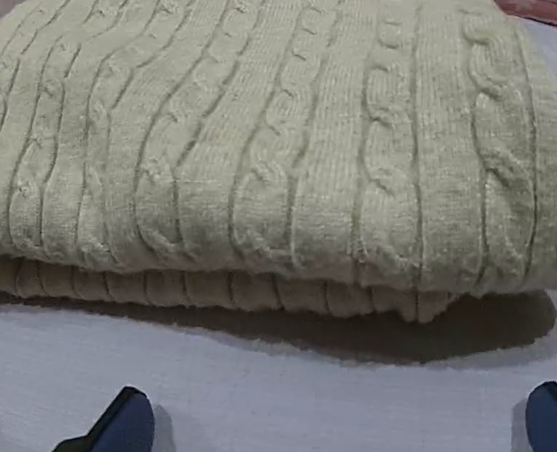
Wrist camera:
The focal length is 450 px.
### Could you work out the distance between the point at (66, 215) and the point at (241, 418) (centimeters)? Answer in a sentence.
The segment joining the point at (66, 215) and the point at (241, 418) has a length of 7.3 cm.

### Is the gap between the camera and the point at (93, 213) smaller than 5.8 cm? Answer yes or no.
no

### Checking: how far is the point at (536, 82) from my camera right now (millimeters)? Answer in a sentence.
The point at (536, 82) sits 93 mm from the camera.

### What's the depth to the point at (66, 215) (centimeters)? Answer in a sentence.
The point at (66, 215) has a depth from the camera of 11.6 cm.

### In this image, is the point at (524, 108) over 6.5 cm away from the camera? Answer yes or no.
yes

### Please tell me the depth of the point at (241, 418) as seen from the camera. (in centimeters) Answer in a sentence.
Relative to the camera, the point at (241, 418) sits at a depth of 10.6 cm.

